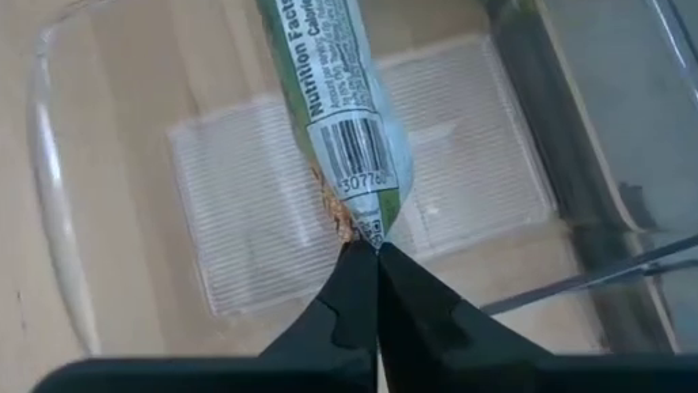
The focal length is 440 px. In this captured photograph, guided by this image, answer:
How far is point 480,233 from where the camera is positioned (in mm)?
259

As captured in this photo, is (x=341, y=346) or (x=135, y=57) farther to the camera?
(x=135, y=57)

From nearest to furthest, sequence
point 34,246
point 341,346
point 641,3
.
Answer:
point 341,346, point 34,246, point 641,3

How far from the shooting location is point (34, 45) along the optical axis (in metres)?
0.262

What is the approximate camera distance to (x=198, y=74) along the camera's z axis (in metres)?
0.265

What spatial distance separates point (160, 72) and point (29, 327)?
0.166 meters

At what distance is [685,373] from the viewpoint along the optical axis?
3.6 centimetres

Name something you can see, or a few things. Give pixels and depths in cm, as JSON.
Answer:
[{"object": "green granola bar", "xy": [334, 99], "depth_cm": 10.6}]

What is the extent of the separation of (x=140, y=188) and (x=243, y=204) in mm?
62

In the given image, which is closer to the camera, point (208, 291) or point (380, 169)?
point (380, 169)

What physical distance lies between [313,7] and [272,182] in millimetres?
158

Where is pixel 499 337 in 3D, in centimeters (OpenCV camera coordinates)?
(2.1, 2.0, 6.3)

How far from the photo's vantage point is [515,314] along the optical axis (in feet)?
0.829

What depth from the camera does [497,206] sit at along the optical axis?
0.860 ft

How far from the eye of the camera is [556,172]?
262 mm

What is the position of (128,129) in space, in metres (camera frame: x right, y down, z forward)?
(-0.133, -0.040, 0.258)

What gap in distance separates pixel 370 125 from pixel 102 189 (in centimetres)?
20.9

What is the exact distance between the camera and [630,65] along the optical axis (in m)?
0.265
